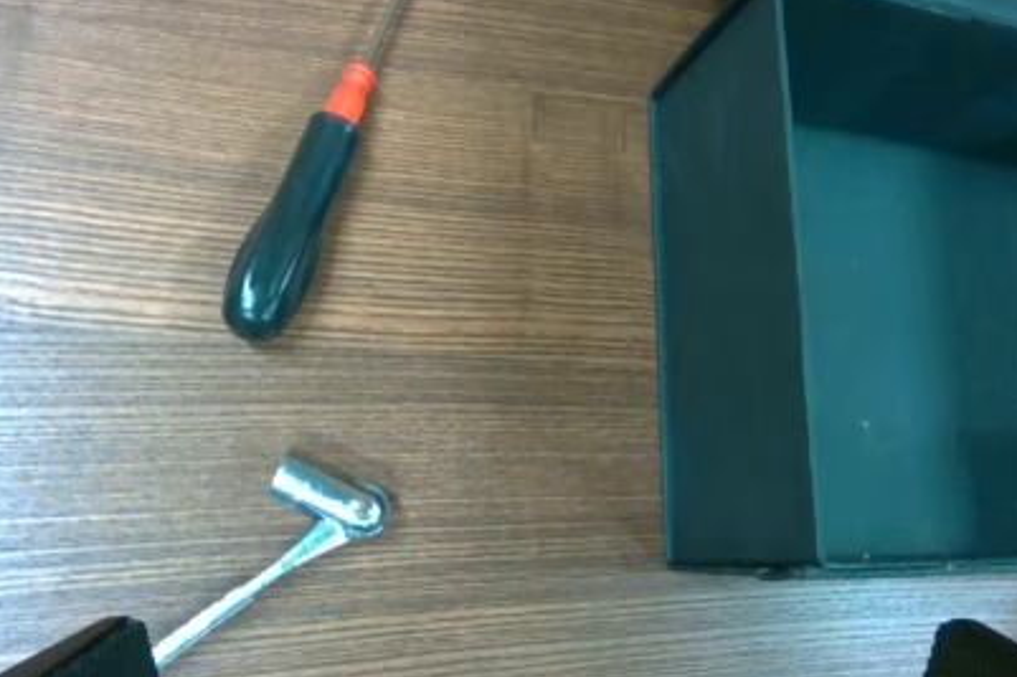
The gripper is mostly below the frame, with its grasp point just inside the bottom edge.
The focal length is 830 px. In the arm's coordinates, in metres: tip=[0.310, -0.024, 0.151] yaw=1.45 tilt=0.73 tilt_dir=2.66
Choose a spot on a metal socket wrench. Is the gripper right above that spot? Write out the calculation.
Metal socket wrench: pixel (351, 508)
Going straight down, the gripper lands at: (378, 591)
Offset right in the picture ≈ -0.011 m
Offset up in the picture ≈ 0.024 m
Picture right, in the arm's axes = (cos(yaw), sin(yaw)) = (cos(1.45), sin(1.45)) = (0.121, 0.993)
Picture up, in the arm's axes = (-sin(yaw), cos(yaw)) = (-0.993, 0.121)
Move = offset right * picture right + offset up * picture up = -0.011 * (0.121, 0.993) + 0.024 * (-0.993, 0.121) = (-0.025, -0.008) m
New position = tip + move = (0.310, -0.024) + (-0.025, -0.008) = (0.285, -0.032) m
Length of the move = sqrt((-0.025)^2 + (-0.008)^2) = 0.026 m
Lined up (within 0.02 m)? 0.026 >= 0.02, so no
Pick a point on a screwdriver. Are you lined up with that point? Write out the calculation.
Screwdriver: pixel (272, 272)
Going straight down, the gripper lands at: (378, 591)
Offset right in the picture ≈ -0.038 m
Offset up in the picture ≈ 0.091 m
Picture right, in the arm's axes = (cos(yaw), sin(yaw)) = (cos(1.45), sin(1.45)) = (0.121, 0.993)
Picture up, in the arm's axes = (-sin(yaw), cos(yaw)) = (-0.993, 0.121)
Move = offset right * picture right + offset up * picture up = -0.038 * (0.121, 0.993) + 0.091 * (-0.993, 0.121) = (-0.095, -0.027) m
New position = tip + move = (0.310, -0.024) + (-0.095, -0.027) = (0.215, -0.051) m
Length of the move = sqrt((-0.095)^2 + (-0.027)^2) = 0.099 m
Lined up (within 0.02 m)? 0.099 >= 0.02, so no
